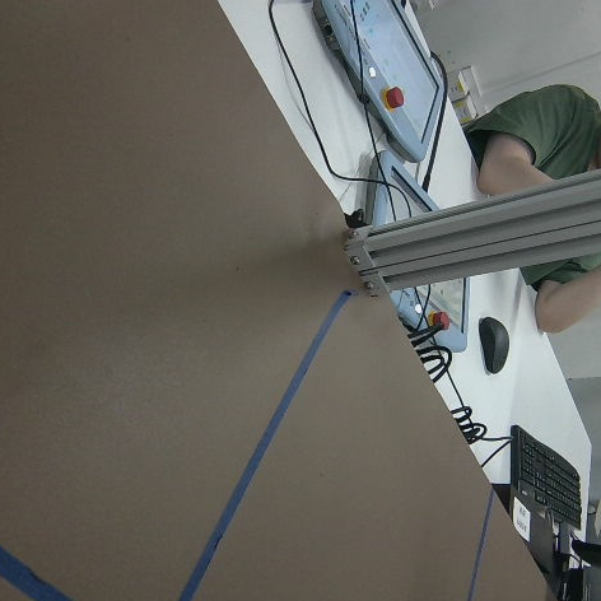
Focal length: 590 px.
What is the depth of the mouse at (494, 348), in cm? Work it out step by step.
True size ≈ 10.1 cm
Endpoints: (494, 318), (494, 372)
Apparent size = 372 - 318 = 54 px
Distance from the camera = focal length × true size / apparent size = 590 × 10.1 / 54 = 110.4 cm
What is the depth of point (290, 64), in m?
0.742
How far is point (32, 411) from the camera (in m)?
0.312
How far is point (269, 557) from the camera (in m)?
0.439
